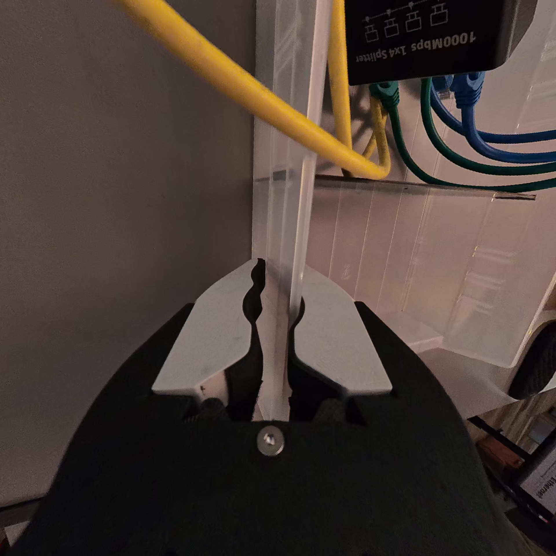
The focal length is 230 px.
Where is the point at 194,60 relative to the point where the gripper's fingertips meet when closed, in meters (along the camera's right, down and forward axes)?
(-0.020, -0.045, -0.086)

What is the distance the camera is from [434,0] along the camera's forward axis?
99 millimetres

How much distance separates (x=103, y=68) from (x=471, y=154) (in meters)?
0.289

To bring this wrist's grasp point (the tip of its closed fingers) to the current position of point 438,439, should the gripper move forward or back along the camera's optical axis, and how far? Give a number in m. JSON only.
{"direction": "back", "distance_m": 0.091}

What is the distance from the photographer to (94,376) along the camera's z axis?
0.170 m

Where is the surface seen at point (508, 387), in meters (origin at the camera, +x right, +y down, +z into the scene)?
(0.489, 0.234, 0.496)

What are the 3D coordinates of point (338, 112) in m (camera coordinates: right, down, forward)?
(0.025, -0.068, 0.096)

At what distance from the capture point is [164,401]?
6.1cm

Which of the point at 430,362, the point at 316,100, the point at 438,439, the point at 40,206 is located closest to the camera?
the point at 438,439

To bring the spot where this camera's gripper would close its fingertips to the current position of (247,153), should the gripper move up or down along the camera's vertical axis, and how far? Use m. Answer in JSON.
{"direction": "up", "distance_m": 0.076}

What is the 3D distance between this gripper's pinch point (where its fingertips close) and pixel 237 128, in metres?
0.093

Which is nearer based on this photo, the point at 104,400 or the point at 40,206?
the point at 104,400

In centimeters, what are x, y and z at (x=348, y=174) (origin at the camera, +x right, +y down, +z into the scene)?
(5.2, -7.7, 17.4)

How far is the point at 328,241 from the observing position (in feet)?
0.677

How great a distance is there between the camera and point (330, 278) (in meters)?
0.220

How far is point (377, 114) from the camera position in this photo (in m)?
0.171

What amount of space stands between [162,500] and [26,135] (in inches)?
6.82

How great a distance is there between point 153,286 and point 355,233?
0.174m

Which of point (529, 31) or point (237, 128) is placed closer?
point (237, 128)

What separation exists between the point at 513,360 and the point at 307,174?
0.894 feet

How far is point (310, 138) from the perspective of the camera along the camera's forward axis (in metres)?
0.076

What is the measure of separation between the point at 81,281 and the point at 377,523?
18.3 centimetres

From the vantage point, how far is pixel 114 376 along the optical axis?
6.7 cm

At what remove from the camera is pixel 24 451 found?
16.9cm

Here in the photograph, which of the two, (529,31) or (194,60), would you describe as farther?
(529,31)

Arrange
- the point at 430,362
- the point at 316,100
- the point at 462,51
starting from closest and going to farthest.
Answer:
the point at 316,100
the point at 462,51
the point at 430,362

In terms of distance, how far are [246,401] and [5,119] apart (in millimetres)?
208
